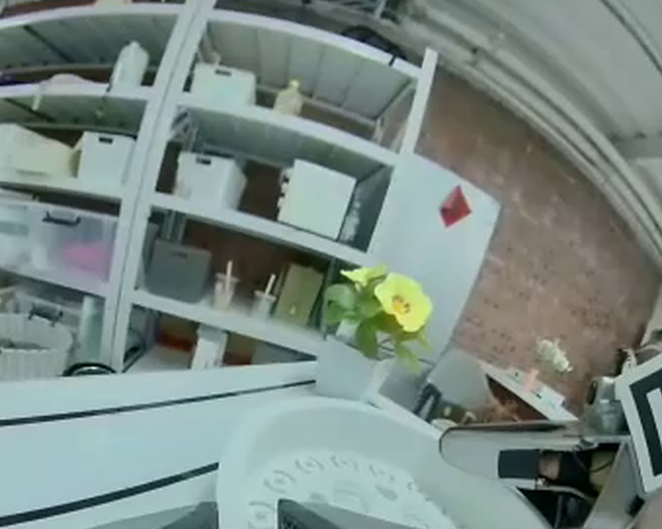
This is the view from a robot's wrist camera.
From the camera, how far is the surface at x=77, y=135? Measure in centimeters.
About 145.0 centimeters
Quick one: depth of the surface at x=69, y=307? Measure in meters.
About 0.975 meters
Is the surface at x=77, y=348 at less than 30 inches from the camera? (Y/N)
N
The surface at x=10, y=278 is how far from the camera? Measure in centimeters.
About 95.1 centimeters
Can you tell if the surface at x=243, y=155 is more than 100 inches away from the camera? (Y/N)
N
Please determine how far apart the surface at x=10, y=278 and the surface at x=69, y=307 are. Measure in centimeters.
About 45.0 centimeters
